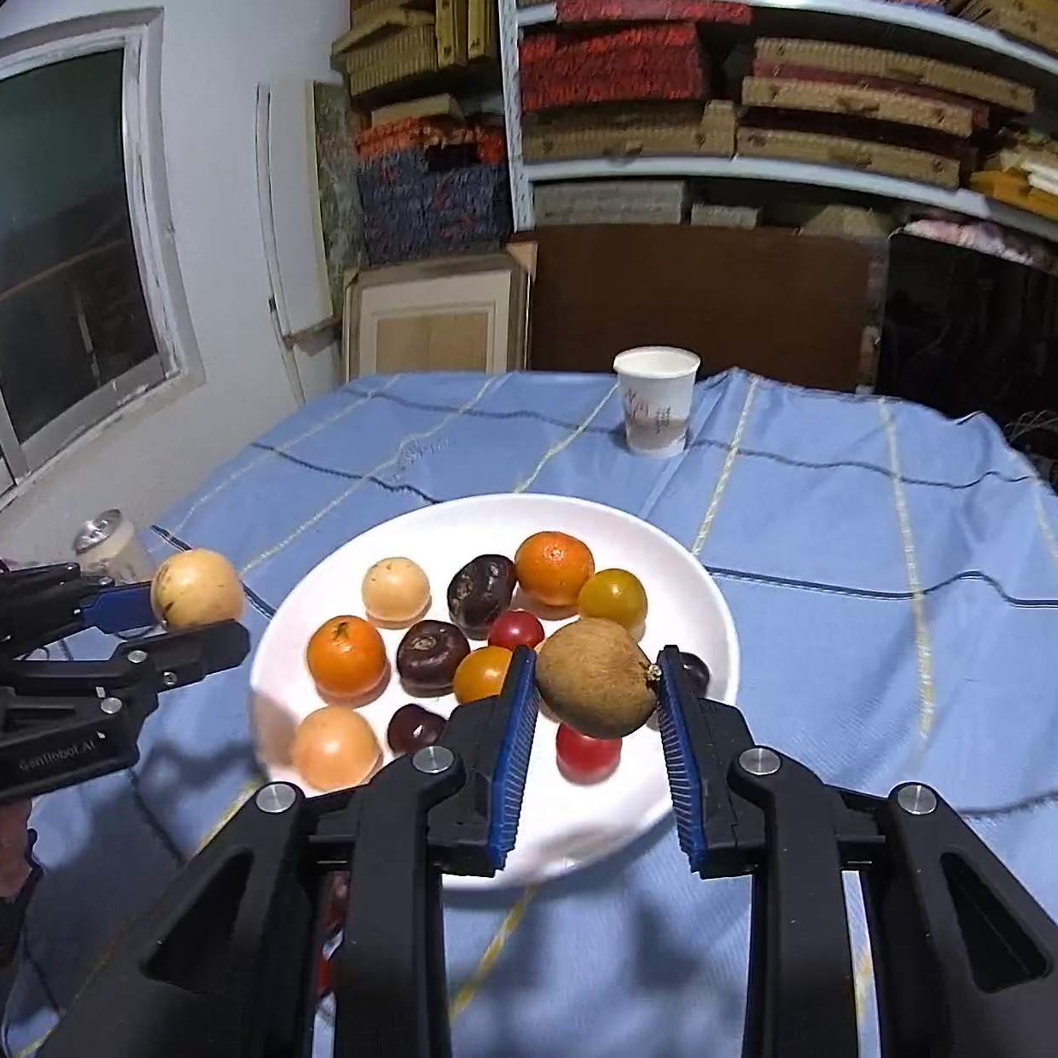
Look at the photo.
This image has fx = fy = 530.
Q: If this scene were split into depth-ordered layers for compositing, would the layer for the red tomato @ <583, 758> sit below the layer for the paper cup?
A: no
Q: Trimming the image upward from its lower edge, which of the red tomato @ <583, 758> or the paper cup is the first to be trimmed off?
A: the red tomato
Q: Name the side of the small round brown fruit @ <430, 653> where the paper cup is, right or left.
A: right
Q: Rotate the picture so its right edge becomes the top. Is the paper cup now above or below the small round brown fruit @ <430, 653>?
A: above
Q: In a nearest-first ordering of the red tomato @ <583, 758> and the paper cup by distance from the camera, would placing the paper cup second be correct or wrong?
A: correct
